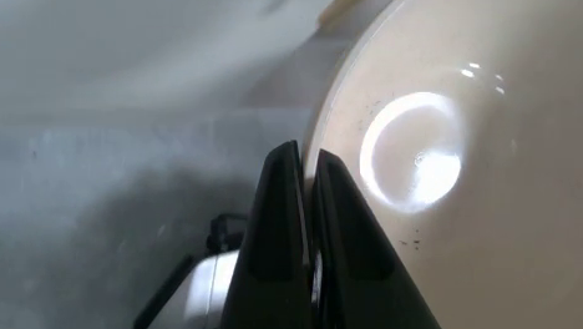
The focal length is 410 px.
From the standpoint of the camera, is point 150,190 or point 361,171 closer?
point 361,171

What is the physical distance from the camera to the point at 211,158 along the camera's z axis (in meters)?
0.795

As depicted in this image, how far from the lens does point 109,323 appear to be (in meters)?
0.689

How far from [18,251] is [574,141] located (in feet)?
2.454

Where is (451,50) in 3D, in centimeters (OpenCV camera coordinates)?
(6.7, -4.8, 17.5)

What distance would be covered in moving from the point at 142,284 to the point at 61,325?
144 millimetres

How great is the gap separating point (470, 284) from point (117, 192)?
0.656 metres

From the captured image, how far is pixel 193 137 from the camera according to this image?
2.576 ft

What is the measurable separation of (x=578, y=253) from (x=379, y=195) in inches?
3.66

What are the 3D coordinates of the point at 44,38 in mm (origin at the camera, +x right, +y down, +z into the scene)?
(-205, -105, 329)

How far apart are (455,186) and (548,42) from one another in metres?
0.072

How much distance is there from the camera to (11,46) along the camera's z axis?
33.2 cm

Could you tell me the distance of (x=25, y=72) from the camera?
386mm

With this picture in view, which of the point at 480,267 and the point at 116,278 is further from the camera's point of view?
the point at 116,278

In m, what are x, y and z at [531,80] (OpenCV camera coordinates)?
(0.106, -0.037, 0.185)

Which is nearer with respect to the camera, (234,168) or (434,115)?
(434,115)

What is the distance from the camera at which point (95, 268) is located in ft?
2.252

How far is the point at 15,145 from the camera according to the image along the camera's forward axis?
0.652 meters

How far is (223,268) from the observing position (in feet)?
1.813

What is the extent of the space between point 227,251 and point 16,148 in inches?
15.75

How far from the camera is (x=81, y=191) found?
68.9 cm
